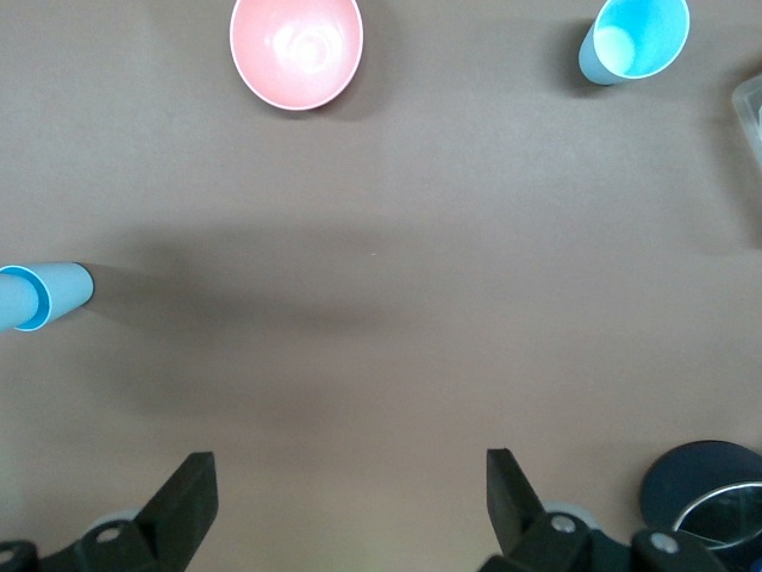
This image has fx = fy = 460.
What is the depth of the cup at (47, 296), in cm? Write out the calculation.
Physical size ≈ 7.2 cm
Edges: (47, 263), (47, 323)
Apparent size = 323 − 263 = 60 px
Depth = focal length × physical size ÷ apparent size = 460 × 7.2 ÷ 60 = 55.2 cm
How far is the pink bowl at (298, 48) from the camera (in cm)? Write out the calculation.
Physical size ≈ 13.0 cm
Edges: (232, 55), (360, 55)
Apparent size = 360 − 232 = 128 px
Depth = focal length × physical size ÷ apparent size = 460 × 13.0 ÷ 128 = 46.7 cm
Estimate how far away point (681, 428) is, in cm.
55.0
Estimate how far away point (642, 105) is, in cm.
47.3
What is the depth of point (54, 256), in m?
0.595
